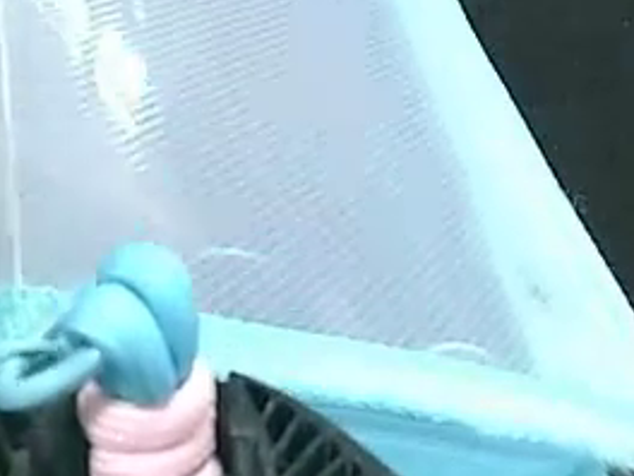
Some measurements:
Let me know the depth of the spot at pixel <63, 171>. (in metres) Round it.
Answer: 0.25 metres or so.
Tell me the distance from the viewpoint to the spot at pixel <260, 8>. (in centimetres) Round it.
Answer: Maybe 31 centimetres.
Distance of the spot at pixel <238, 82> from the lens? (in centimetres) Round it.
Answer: 29 centimetres, roughly.
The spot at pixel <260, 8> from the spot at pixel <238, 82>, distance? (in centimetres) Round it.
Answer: I'd say 3 centimetres.
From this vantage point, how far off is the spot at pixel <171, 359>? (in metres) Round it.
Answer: It's 0.12 metres away.
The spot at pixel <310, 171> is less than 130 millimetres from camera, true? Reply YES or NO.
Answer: NO
